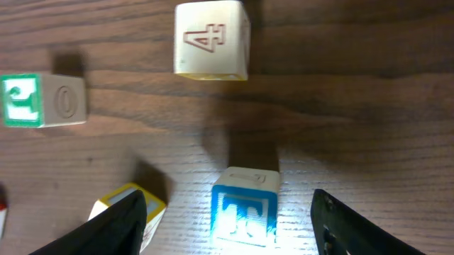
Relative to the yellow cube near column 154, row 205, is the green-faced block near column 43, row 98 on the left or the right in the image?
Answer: left
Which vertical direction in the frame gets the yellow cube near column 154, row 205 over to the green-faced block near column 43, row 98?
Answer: up
